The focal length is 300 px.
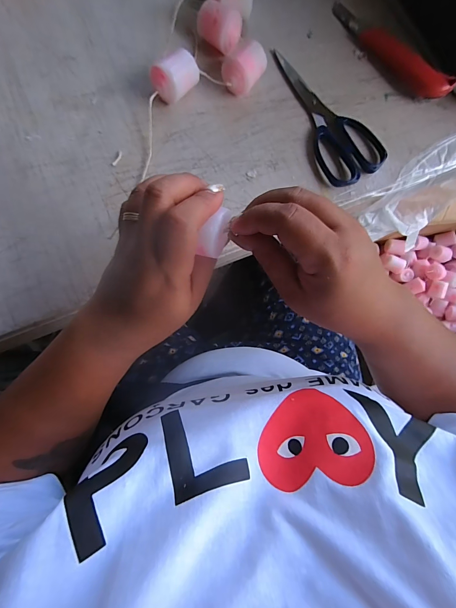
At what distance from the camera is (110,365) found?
0.224 metres

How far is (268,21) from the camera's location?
0.379m

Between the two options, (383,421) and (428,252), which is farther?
(428,252)

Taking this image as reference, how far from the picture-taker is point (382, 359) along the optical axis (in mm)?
236

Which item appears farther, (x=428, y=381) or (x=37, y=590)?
(x=428, y=381)

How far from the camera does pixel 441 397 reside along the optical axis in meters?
0.247

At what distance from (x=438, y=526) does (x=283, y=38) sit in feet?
1.616

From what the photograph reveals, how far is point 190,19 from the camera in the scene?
0.367 metres

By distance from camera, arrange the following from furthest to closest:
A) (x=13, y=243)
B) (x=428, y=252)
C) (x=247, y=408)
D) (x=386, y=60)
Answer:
1. (x=428, y=252)
2. (x=386, y=60)
3. (x=13, y=243)
4. (x=247, y=408)

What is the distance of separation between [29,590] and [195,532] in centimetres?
7.9

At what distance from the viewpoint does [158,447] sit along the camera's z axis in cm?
18.7

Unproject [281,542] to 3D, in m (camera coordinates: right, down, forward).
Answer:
(0.028, 0.124, 0.154)

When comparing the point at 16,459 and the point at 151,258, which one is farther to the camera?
the point at 16,459

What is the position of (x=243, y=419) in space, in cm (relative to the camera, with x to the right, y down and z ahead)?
(1.1, 7.9, 20.3)

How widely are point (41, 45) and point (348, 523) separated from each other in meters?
0.515

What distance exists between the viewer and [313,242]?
0.543ft

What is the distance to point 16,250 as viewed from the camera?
30.8 centimetres

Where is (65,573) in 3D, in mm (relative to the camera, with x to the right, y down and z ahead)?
(-80, 133, 145)

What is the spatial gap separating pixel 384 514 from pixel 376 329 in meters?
0.108

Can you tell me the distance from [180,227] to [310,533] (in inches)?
6.98

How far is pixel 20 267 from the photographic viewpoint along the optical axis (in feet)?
0.997

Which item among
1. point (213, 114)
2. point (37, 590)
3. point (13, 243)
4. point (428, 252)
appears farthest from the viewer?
point (428, 252)

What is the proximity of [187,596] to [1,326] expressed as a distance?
0.921 feet
